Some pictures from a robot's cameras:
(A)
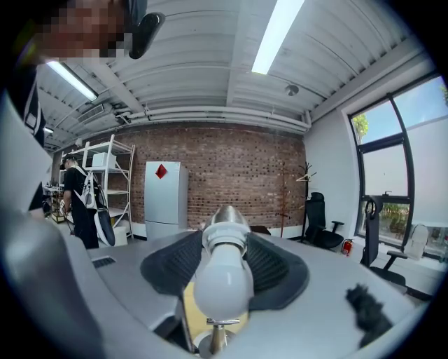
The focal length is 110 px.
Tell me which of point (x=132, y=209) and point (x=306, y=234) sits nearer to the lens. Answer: point (x=306, y=234)
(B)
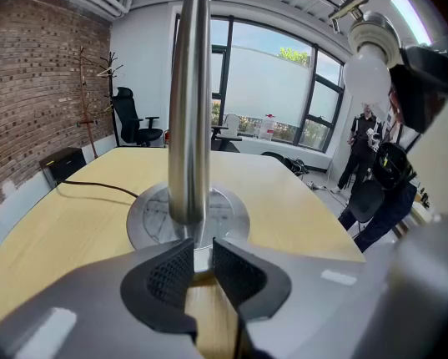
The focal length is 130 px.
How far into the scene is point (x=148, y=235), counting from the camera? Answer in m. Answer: 0.11
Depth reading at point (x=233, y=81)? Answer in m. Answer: 1.93
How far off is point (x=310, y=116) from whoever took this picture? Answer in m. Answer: 2.34
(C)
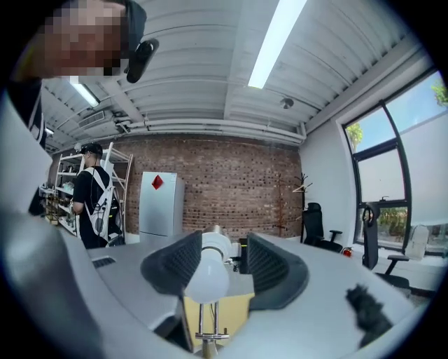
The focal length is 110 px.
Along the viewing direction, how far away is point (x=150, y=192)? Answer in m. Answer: 1.27
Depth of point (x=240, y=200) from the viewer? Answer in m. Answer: 2.02
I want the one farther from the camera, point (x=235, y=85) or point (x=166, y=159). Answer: point (x=166, y=159)
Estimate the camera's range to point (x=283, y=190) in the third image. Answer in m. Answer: 2.15
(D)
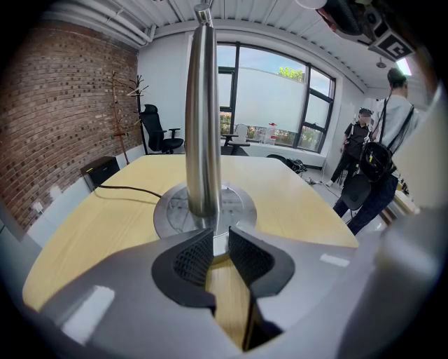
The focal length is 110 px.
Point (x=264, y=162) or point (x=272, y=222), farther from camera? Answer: point (x=264, y=162)
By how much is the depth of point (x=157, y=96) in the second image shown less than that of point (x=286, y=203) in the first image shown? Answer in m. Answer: 0.43
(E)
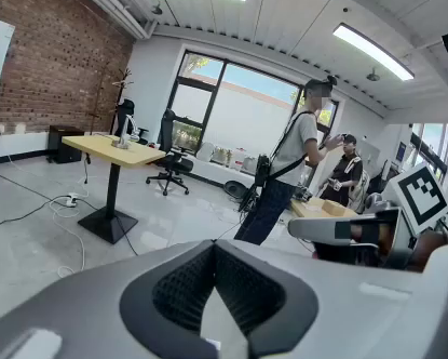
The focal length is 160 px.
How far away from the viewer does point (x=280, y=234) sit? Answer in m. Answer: 2.27
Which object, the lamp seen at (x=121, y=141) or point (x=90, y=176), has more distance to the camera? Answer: point (x=90, y=176)
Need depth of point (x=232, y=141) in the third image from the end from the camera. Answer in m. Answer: 2.21
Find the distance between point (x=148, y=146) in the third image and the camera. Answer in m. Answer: 2.00
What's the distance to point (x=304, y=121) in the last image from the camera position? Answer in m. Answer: 1.06
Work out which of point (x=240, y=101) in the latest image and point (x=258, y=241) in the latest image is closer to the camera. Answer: point (x=258, y=241) in the latest image
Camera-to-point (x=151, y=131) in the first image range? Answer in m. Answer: 1.96
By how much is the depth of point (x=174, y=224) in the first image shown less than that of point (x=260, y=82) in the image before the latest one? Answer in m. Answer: 0.43
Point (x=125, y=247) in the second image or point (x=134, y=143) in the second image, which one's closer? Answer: point (x=125, y=247) in the second image
